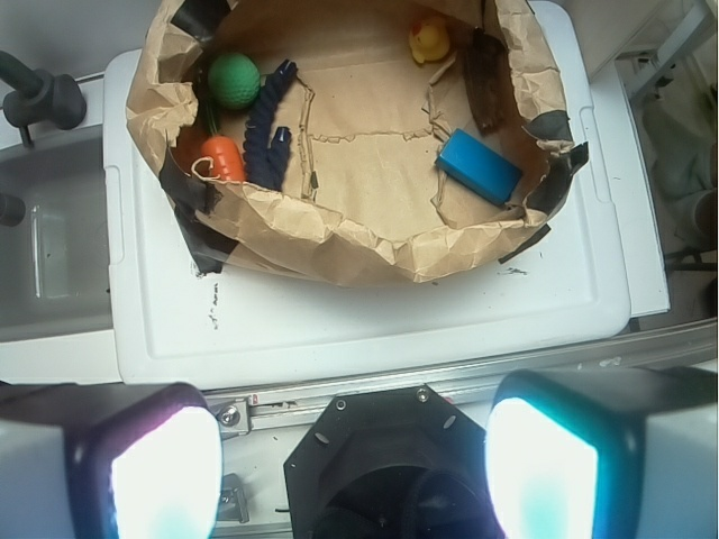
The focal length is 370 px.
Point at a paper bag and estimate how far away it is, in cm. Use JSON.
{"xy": [365, 212], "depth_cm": 30.0}
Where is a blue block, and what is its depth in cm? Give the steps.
Location: (485, 173)
Edges: (445, 145), (512, 190)
Apparent size = √((512 - 445)² + (190 - 145)²) = 81 px
Real size ≈ 6.1 cm
Depth = focal length × real size / apparent size = 370 × 6.1 / 81 = 27.9 cm
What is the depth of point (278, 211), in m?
0.187
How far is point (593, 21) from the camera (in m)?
0.270
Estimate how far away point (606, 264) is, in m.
0.287
